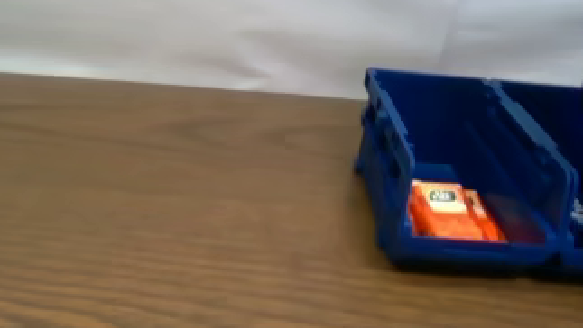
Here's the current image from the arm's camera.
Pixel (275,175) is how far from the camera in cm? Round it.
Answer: Approximately 48 cm.
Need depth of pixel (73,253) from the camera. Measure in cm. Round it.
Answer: Somewhere near 36 cm.
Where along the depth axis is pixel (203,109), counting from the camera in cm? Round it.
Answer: The camera is 57 cm from pixel (203,109).
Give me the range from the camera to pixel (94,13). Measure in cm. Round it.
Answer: Roughly 57 cm from the viewpoint.
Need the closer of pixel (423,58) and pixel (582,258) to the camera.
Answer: The closer one is pixel (582,258).
